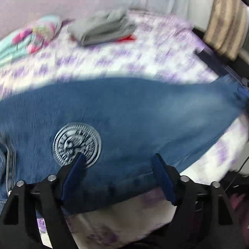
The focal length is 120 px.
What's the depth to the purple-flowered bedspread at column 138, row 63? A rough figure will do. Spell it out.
twenty-seven centimetres
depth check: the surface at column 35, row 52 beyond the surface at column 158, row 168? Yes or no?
yes
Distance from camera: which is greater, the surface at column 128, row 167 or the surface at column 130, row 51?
the surface at column 130, row 51
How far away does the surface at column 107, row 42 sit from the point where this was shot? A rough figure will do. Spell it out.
thirty-three centimetres
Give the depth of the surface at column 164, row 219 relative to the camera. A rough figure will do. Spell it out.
ten centimetres
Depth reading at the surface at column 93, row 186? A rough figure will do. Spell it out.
ten centimetres
